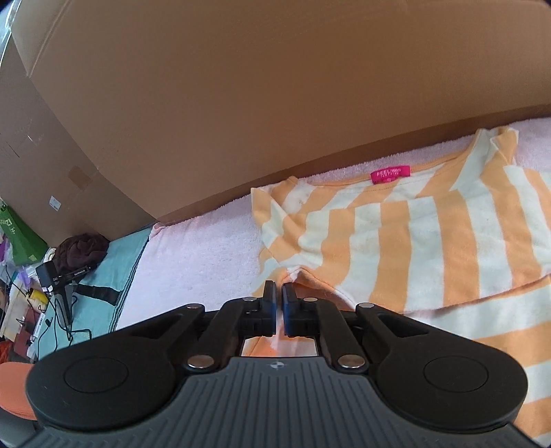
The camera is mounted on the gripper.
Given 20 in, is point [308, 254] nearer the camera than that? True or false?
true
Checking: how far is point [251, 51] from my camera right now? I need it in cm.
20.7 cm
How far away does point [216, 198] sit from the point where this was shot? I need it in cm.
37.8 cm
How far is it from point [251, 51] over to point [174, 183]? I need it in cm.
22.6 cm
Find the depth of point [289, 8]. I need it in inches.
6.6 in
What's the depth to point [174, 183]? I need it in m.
0.359 m
